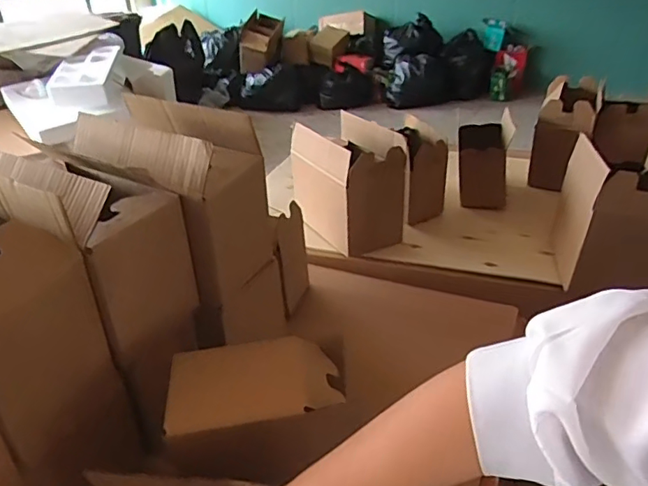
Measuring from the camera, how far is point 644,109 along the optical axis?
117.9 cm

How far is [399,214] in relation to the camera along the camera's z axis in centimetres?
107.7

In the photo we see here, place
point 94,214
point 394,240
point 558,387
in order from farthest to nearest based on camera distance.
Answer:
1. point 394,240
2. point 94,214
3. point 558,387

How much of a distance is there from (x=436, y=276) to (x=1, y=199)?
2.430 ft

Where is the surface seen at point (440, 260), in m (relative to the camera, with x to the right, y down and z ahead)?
(0.234, 0.034, 1.061)

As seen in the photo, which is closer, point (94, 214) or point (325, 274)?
point (94, 214)

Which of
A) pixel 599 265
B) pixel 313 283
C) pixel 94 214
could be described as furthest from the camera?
pixel 313 283

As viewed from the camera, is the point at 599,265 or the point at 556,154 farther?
the point at 556,154

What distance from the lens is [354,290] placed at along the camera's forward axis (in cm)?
98.0

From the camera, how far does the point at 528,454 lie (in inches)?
12.62

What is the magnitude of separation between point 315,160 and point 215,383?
68.2cm

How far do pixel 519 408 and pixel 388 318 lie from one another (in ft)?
2.030

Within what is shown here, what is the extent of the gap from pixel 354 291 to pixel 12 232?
61.4 cm

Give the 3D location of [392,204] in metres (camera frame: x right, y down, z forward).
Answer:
(0.136, -0.076, 1.049)

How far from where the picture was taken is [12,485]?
46.9 cm

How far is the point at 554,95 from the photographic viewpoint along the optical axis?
132.7 cm

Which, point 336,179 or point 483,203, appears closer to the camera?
point 336,179

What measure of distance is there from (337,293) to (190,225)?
40.9 cm

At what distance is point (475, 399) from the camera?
1.048 feet

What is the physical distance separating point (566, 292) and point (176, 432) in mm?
731

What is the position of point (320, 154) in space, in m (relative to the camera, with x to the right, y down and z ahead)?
(-0.007, -0.183, 1.092)

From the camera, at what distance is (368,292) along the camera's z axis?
0.978 meters

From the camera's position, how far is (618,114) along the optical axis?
120.5 centimetres
